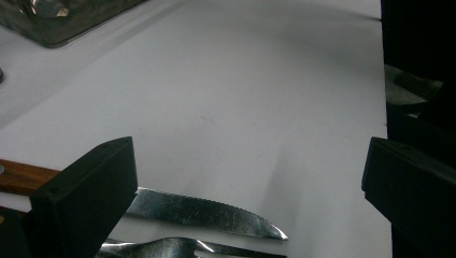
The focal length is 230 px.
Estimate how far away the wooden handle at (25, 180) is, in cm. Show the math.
Real size ≈ 1.4 cm
Opposite edges: (23, 194), (29, 165)
Size in pixels = sqrt((29 - 23)^2 + (194 - 165)^2) = 30 px
Distance = focal length * real size / size in pixels = 230 * 1.4 / 30 = 10.7 cm
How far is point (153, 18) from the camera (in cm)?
23.2
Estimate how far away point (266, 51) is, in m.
0.23
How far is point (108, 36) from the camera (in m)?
0.20
